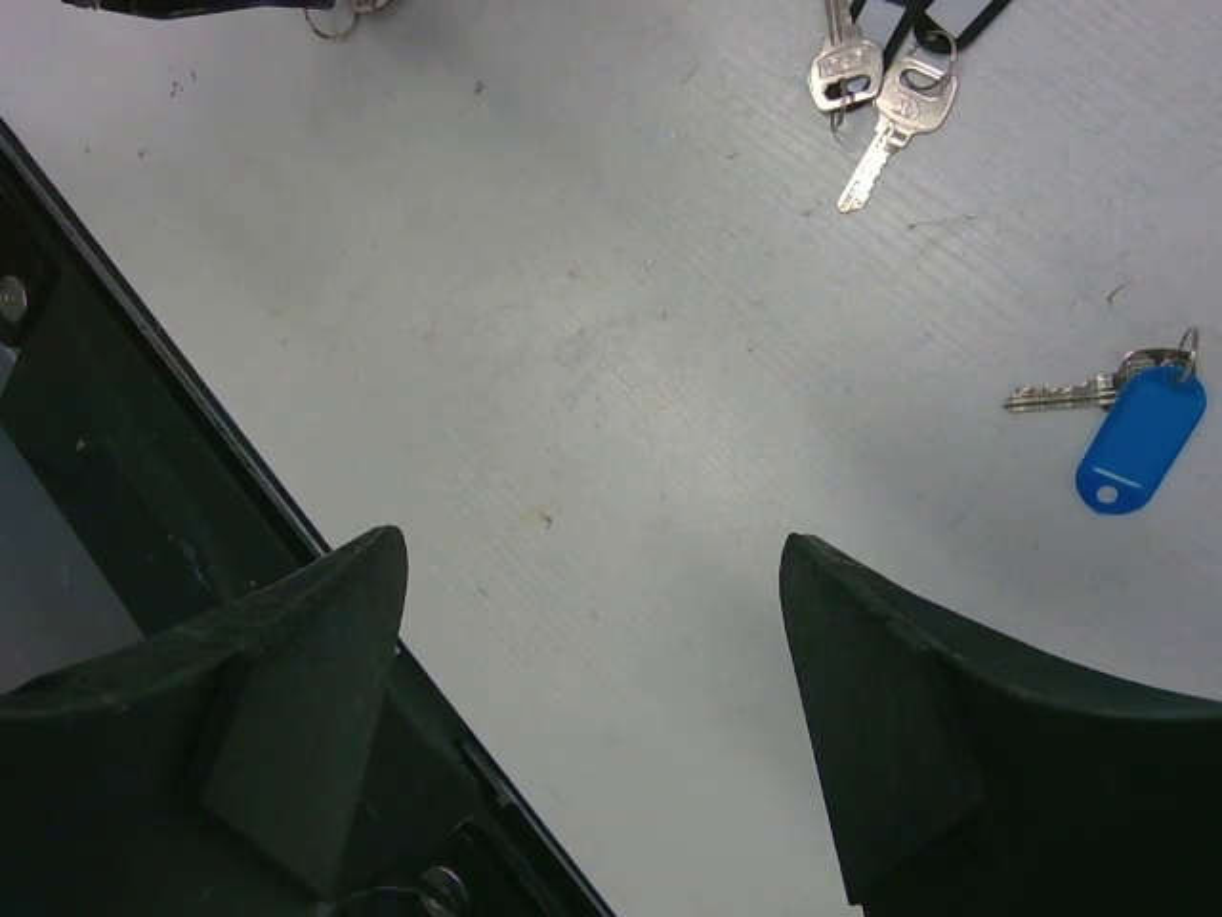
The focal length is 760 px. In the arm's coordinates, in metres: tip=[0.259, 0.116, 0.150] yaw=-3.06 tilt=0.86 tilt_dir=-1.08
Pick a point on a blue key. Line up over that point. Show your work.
Blue key: at (1148, 428)
Spot straight below the gripper: (765, 470)
Gap right in the picture ≈ 0.121 m
Gap up in the picture ≈ 0.020 m
Picture right, in the arm's axes = (cos(yaw), sin(yaw)) = (cos(-3.06), sin(-3.06)) = (-0.997, -0.082)
Picture up, in the arm's axes = (-sin(yaw), cos(yaw)) = (0.082, -0.997)
Move = gap right × picture right + gap up × picture up = 0.121 × (-0.997, -0.082) + 0.020 × (0.082, -0.997) = (-0.119, -0.030) m
New position = tip + move = (0.259, 0.116) + (-0.119, -0.030) = (0.140, 0.086) m
Distance to move = √((-0.119)² + (-0.030)²) = 0.123 m
Lined up before the move (within 0.02 m)? 0.123 ≥ 0.02, so no
